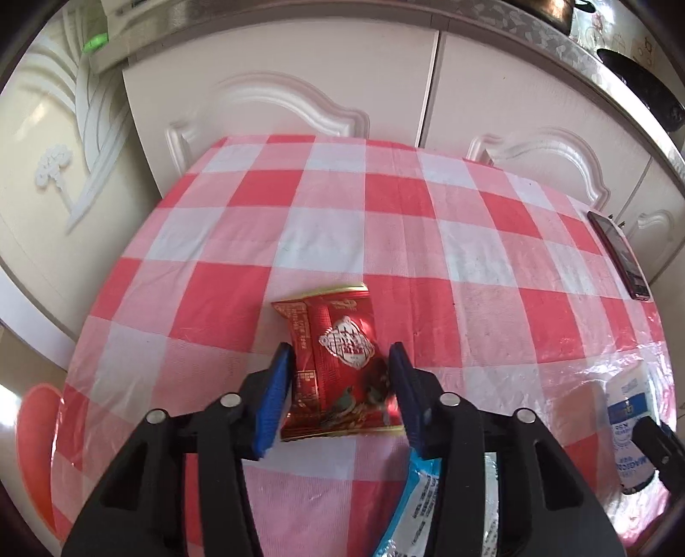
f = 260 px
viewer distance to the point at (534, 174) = 26 centimetres.
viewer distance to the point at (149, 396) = 11 centimetres.
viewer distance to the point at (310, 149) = 25 centimetres.
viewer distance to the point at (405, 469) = 10 centimetres.
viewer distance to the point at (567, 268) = 17 centimetres.
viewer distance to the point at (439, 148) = 27 centimetres.
